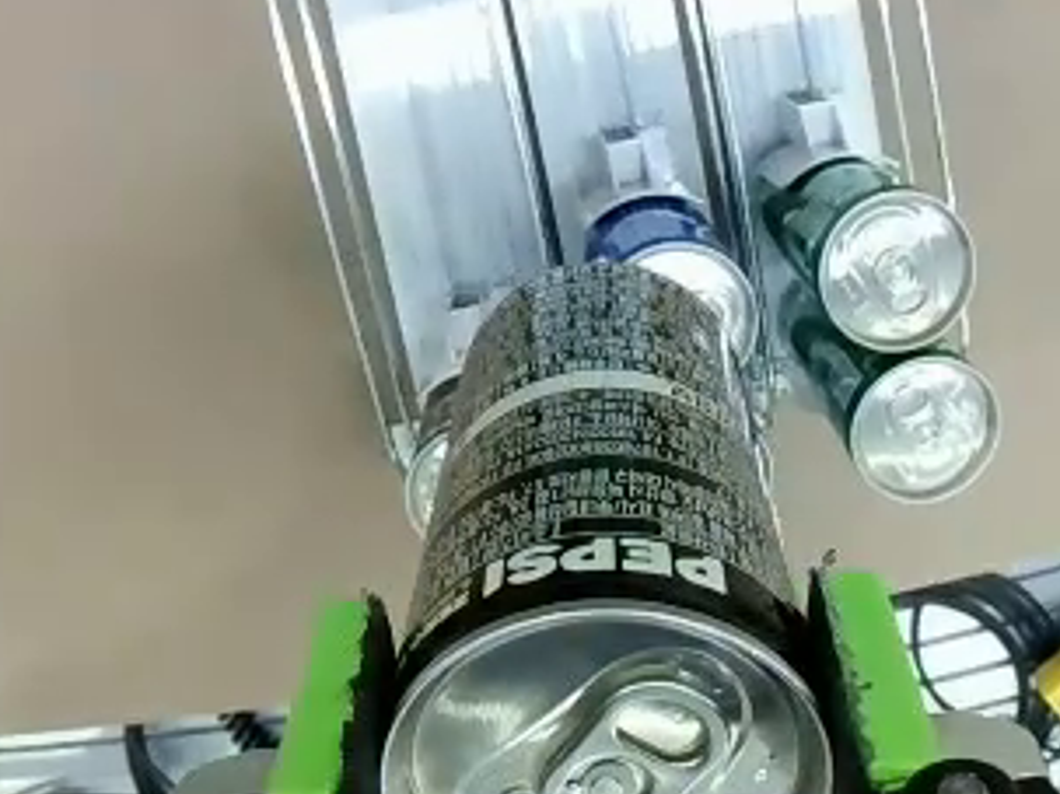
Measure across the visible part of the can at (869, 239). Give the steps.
Actual size ≈ 4.7 cm
Edge pixels: (810, 284), (927, 195)
Size in the image = √((927 - 810)² + (284 - 195)²) = 147 px
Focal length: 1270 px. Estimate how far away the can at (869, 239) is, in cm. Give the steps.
Distance from the camera = focal length × actual size / size in the image = 1270 × 4.7 / 147 = 40.6 cm
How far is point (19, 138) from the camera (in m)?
0.527
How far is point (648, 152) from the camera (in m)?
0.513
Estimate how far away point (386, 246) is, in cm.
53.0
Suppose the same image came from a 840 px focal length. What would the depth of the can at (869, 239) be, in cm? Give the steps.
Distance from the camera = focal length × actual size / size in the image = 840 × 4.7 / 147 = 26.9 cm
